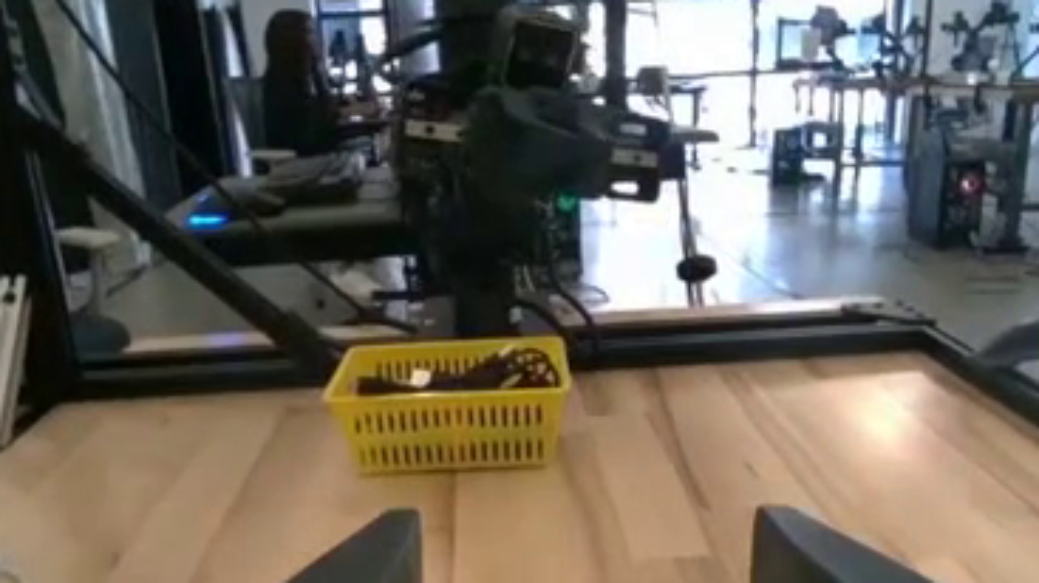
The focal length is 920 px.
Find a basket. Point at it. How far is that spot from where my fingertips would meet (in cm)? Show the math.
Where the fingertips would meet: pixel (596, 543), depth ≈ 10.9 cm
Basket: pixel (423, 428), depth ≈ 57.3 cm
Ahead = object depth - fingertip depth = 57.3 - 10.9 = 46.4 cm
Right of the fingertips ≈ -6.3 cm
Down from the fingertips ≈ 0.8 cm
Total distance = √(ahead² + right² + down²) = √(46.4² + (-6.3)² + 0.8²) = 46.8 cm
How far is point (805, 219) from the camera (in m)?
5.17
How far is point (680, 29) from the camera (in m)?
4.93
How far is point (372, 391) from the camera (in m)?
0.60
